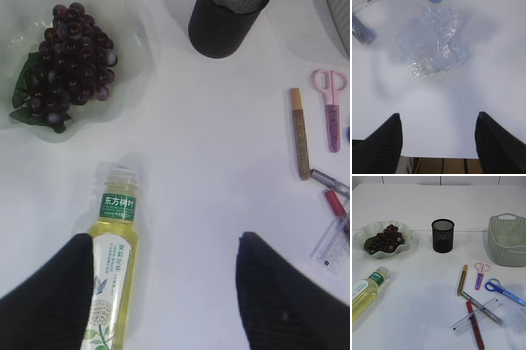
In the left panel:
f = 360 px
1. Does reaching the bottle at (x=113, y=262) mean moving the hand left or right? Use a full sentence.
Compared with the jaws, the bottle at (x=113, y=262) is off to the left.
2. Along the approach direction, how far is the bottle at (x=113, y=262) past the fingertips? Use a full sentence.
Only counting the approach direction, the bottle at (x=113, y=262) is forward of the fingertip plane by 21.6 centimeters.
